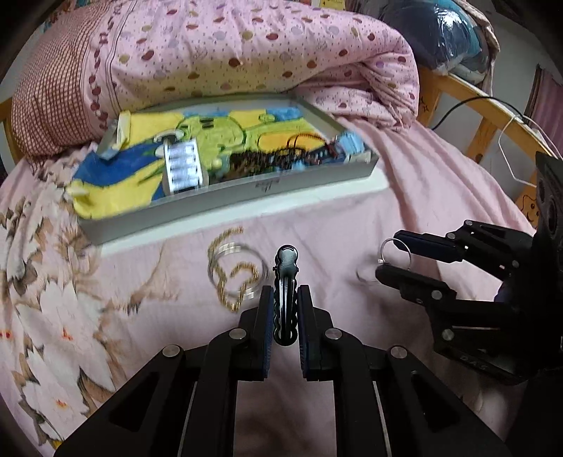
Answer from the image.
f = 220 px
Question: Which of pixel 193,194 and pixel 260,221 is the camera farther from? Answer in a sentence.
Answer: That's pixel 260,221.

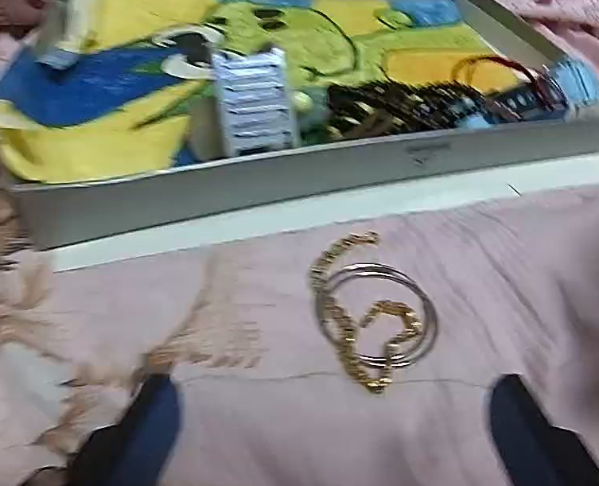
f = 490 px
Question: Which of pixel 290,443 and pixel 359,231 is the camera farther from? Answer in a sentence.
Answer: That's pixel 359,231.

